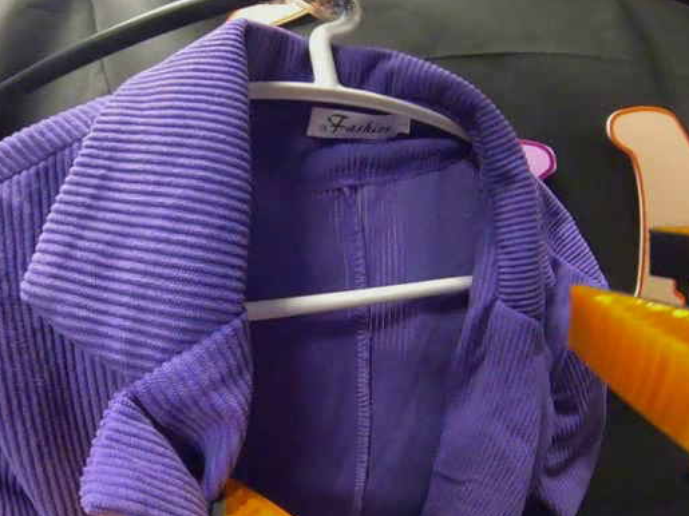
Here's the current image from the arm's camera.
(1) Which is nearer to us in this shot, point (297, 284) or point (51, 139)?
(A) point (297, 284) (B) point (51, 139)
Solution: B
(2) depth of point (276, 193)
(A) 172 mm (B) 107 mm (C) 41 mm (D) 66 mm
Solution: A
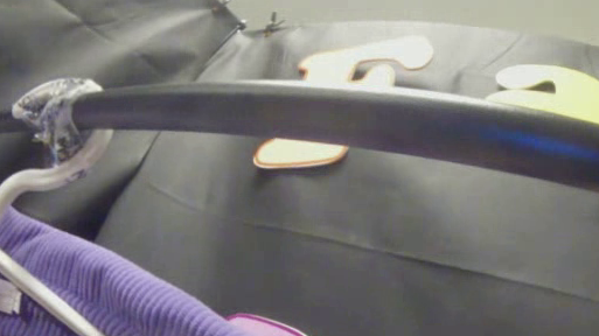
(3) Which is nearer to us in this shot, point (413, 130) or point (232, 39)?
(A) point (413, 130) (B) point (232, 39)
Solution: A
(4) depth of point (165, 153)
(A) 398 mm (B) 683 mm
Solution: B
